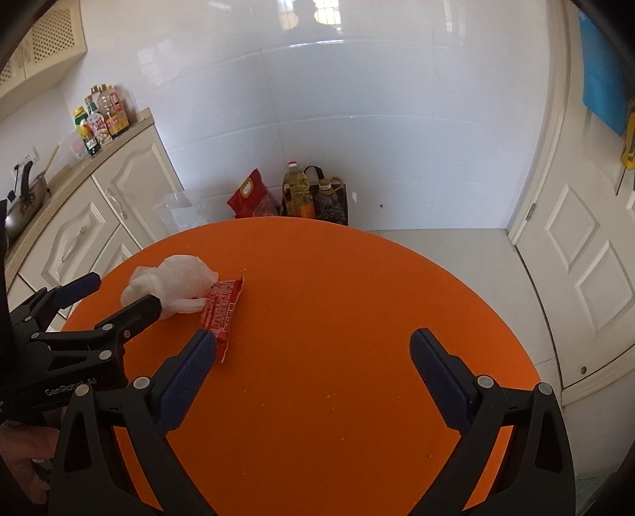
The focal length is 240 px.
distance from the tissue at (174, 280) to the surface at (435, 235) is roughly 46 in
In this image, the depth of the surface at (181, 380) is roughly 3 in.
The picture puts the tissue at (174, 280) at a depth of 7 in.
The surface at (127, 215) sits 27 in from the camera.
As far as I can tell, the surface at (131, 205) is 28 in from the camera.
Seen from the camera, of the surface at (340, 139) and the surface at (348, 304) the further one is the surface at (340, 139).
